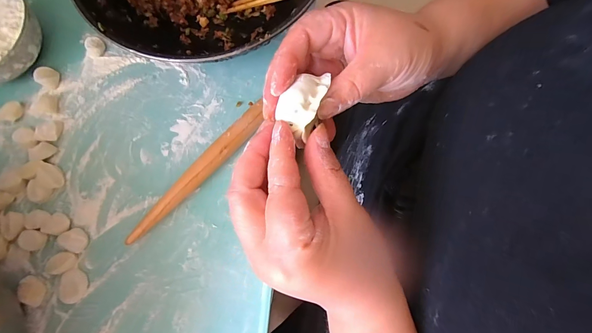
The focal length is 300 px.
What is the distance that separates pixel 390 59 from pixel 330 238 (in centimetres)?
11.1

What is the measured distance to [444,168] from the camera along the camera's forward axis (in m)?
0.195

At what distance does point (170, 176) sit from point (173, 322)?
17.3 cm

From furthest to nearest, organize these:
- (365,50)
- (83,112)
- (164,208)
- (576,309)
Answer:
1. (83,112)
2. (164,208)
3. (365,50)
4. (576,309)

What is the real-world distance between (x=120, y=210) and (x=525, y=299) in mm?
402

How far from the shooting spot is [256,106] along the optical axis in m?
0.375

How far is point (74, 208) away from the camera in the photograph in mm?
375

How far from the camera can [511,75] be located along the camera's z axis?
6.79 inches

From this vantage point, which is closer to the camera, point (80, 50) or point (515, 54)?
point (515, 54)

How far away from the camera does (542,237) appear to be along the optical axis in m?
0.143

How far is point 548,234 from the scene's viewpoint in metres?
0.143

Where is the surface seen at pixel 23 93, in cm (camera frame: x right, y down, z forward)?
(-36.7, -9.9, 40.3)

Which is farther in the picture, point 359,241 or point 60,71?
point 60,71

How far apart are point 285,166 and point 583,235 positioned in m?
0.139

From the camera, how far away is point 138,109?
1.320 ft

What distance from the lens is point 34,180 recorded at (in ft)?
1.226

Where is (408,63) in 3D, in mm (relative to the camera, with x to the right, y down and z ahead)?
(69, -63, 183)

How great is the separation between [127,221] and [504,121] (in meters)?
0.395

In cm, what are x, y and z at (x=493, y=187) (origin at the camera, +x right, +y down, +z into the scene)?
(10.8, 1.2, 16.4)

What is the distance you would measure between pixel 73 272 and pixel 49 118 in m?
0.206

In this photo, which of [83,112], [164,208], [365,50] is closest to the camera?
[365,50]

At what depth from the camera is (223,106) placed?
1.314 feet

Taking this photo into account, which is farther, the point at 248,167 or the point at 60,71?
the point at 60,71
